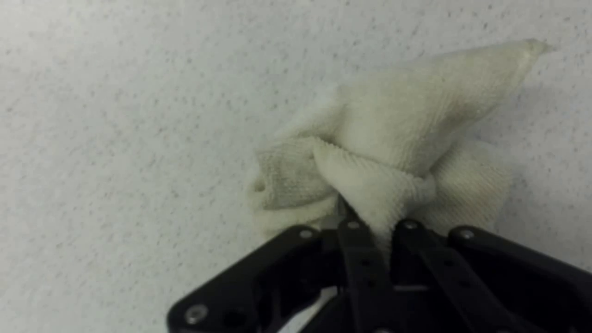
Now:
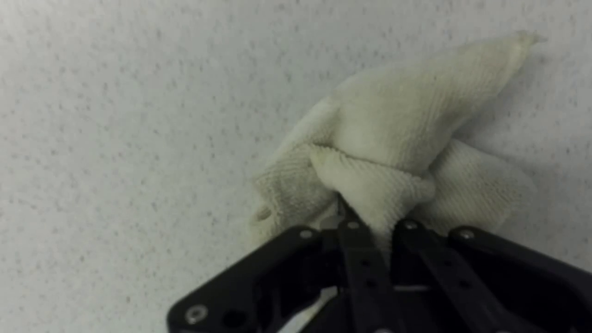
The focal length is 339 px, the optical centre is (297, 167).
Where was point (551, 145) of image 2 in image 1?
out of view
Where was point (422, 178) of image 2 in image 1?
moved
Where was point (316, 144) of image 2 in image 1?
moved
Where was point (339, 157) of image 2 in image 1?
moved
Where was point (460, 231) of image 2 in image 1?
on the gripper
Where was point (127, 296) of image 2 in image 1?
out of view
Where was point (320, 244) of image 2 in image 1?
on the gripper
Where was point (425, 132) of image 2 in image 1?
moved
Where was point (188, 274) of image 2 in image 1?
out of view
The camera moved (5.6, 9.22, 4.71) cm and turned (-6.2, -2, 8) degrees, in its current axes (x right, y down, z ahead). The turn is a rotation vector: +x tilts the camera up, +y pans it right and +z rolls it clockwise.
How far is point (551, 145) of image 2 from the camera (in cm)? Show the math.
In image 1: out of view, so can't triangulate
Estimated depth ≈ 17.4 cm
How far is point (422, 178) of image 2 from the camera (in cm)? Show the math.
In image 1: it moved, so can't triangulate
Estimated depth ≈ 14.2 cm
